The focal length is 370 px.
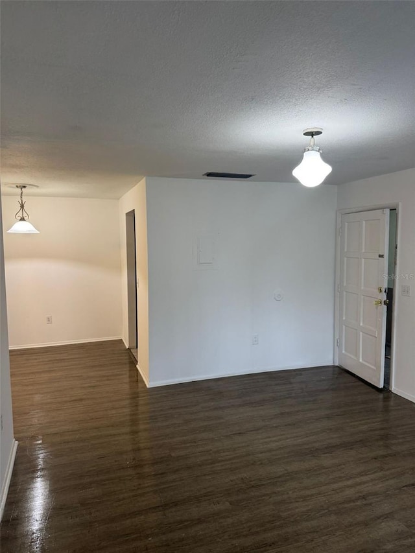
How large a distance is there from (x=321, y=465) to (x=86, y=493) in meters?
1.71

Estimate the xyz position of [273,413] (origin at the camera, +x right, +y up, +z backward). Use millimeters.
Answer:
(662, -1362, -3686)

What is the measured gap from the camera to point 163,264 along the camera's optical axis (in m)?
4.25

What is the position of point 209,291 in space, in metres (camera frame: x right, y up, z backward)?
(0.02, -0.18, -4.47)

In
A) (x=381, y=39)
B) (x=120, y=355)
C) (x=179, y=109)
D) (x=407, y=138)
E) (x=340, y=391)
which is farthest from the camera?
(x=120, y=355)

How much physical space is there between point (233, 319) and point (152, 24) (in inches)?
145

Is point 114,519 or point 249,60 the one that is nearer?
point 249,60

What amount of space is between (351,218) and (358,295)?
38.2 inches

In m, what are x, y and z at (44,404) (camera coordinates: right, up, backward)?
(-1.71, -1.35, -3.88)

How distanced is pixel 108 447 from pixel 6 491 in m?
0.79

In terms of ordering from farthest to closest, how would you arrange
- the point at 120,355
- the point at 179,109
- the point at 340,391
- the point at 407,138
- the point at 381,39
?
the point at 120,355
the point at 340,391
the point at 407,138
the point at 179,109
the point at 381,39

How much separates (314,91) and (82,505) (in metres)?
2.77

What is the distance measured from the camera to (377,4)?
1.14 meters

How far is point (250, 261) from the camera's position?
15.2 ft

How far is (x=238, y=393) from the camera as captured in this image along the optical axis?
13.6 ft

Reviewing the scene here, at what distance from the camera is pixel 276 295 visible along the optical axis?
15.7ft

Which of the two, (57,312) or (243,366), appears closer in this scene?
(243,366)

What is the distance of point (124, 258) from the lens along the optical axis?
233 inches

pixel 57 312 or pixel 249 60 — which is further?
pixel 57 312

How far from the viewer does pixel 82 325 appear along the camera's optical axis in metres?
6.24

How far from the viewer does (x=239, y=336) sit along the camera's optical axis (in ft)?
15.3

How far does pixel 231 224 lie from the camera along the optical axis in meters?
4.52

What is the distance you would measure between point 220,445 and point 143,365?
5.97 feet
